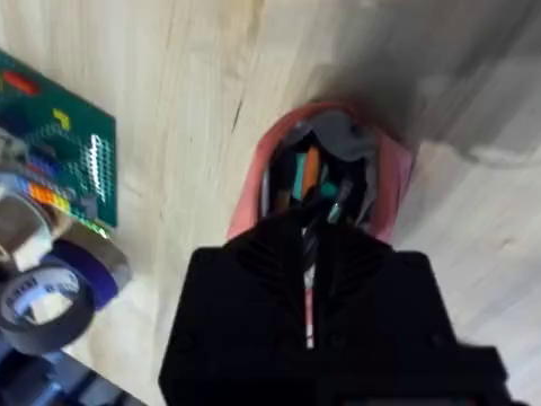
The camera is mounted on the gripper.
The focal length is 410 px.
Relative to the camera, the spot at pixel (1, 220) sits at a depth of 52.1 cm.
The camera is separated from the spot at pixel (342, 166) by 23.6 cm.
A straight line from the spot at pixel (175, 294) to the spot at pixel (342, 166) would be 37.4 cm long.
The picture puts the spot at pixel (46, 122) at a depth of 43.5 cm.
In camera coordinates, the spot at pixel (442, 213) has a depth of 27.9 cm.
